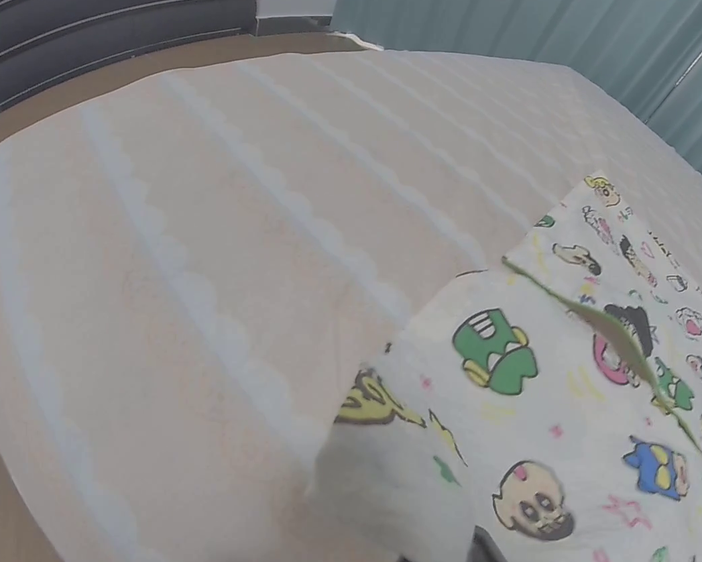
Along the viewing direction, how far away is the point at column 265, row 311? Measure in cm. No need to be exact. 17cm.
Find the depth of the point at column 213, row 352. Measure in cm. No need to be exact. 15cm.
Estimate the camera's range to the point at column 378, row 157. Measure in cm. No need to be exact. 28cm.
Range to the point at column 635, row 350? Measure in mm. 185mm.
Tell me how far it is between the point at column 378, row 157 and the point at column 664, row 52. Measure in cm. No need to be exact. 144cm.
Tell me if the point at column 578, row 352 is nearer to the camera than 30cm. Yes.
